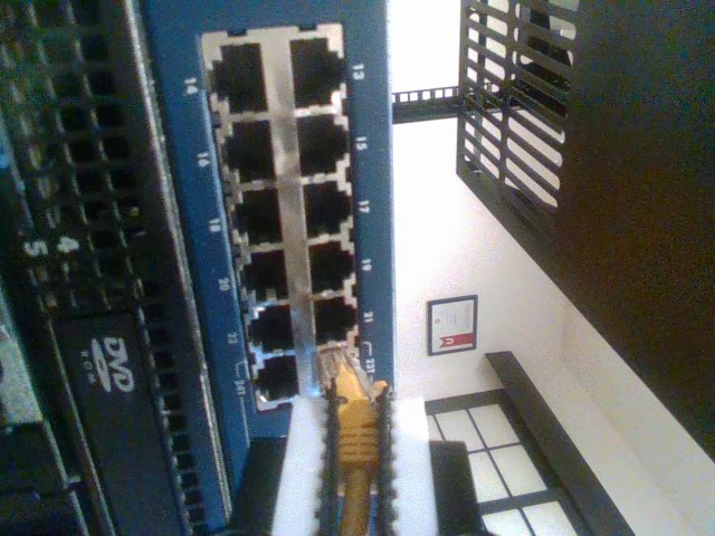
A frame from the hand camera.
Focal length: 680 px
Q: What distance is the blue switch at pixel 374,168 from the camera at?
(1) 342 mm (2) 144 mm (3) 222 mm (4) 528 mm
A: (2)
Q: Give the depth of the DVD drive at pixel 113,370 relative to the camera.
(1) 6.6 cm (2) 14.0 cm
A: (2)
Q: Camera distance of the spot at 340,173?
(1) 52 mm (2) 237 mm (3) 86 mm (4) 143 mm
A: (4)
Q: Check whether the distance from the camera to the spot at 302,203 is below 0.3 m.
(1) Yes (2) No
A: (1)
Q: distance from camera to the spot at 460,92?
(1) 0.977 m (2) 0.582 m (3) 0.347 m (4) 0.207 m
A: (2)
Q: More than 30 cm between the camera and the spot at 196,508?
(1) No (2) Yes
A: (1)
